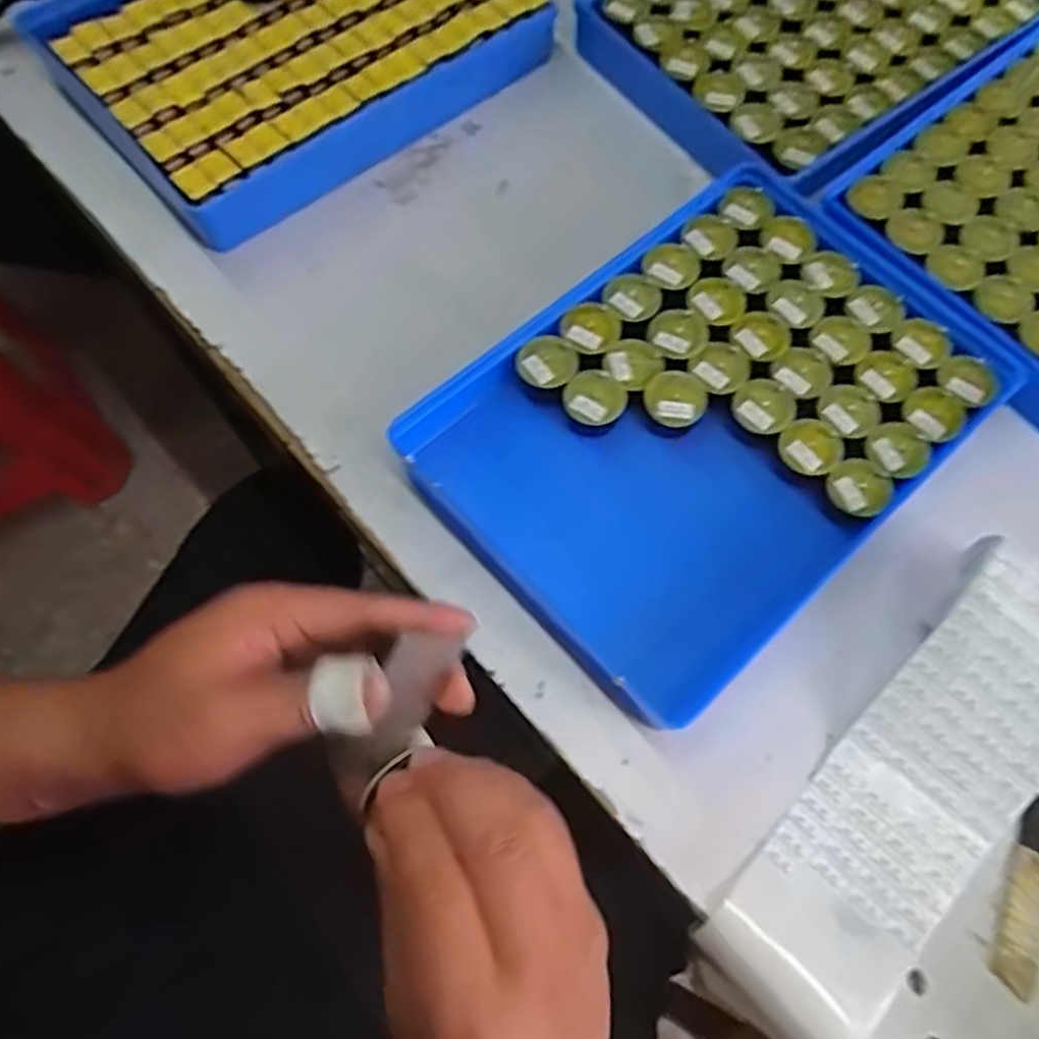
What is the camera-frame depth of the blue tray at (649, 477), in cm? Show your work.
Edges: (524, 610), (877, 257)
Real size across the view ≈ 29.6 cm
Apparent size = √((877 − 524)² + (610 − 257)²) = 499 px
Focal length ≈ 750 px
Distance from the camera = focal length × real size / apparent size = 750 × 29.6 / 499 = 44.5 cm
